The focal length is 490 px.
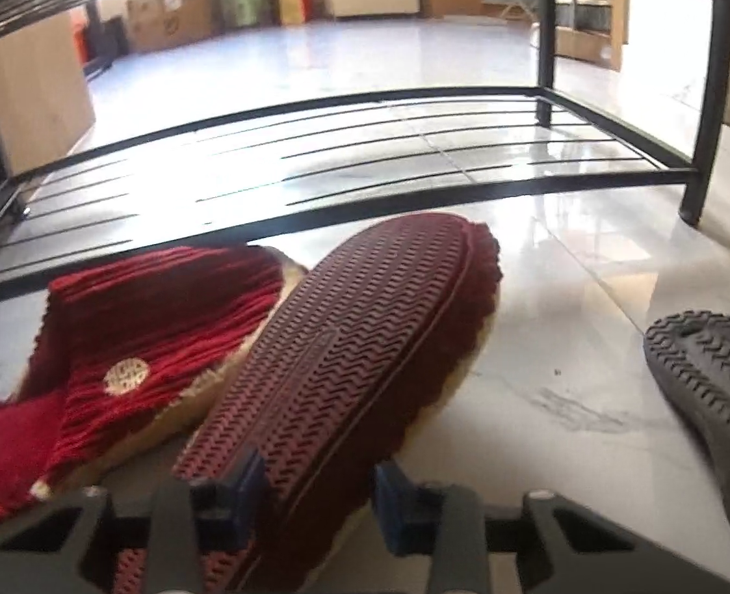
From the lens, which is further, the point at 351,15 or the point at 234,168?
the point at 351,15

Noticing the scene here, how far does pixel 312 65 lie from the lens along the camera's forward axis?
1.165m

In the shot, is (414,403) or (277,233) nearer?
(414,403)

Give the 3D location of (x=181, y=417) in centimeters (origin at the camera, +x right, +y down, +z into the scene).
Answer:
(-9.1, 5.9, 22.3)

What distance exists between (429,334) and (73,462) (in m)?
0.180

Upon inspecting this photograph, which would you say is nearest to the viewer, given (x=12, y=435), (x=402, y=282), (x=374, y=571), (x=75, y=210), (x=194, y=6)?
(x=402, y=282)

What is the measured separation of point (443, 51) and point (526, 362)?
1281 mm

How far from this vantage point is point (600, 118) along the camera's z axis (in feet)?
1.708

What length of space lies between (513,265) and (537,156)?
0.256 meters

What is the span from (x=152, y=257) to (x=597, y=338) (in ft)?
0.968

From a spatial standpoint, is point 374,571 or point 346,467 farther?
point 374,571

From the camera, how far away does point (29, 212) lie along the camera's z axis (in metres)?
0.517

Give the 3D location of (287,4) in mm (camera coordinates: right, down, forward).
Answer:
(-379, -1644, 2313)

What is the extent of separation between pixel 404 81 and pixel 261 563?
0.980 m

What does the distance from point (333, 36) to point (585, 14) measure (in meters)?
0.971

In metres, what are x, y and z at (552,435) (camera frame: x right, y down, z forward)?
(0.102, 0.071, 0.236)

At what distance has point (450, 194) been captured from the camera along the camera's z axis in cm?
34.7

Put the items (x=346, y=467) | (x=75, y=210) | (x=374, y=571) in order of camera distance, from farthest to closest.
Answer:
(x=75, y=210)
(x=374, y=571)
(x=346, y=467)

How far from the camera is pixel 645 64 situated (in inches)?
39.55

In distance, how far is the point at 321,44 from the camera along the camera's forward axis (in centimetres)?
150.1

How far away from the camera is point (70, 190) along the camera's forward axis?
54.4 cm

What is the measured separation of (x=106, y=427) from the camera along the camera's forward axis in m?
0.205

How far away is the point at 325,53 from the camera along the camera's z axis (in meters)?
1.312
